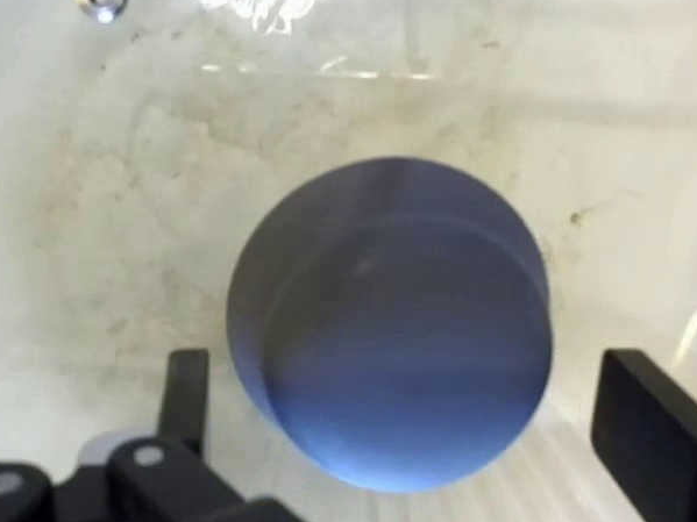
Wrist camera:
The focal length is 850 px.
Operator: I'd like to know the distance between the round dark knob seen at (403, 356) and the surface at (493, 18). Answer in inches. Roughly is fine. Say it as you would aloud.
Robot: five inches
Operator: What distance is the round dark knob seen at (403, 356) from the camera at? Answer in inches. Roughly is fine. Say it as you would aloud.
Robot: six inches
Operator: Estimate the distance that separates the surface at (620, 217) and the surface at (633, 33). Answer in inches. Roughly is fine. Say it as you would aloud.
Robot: two inches
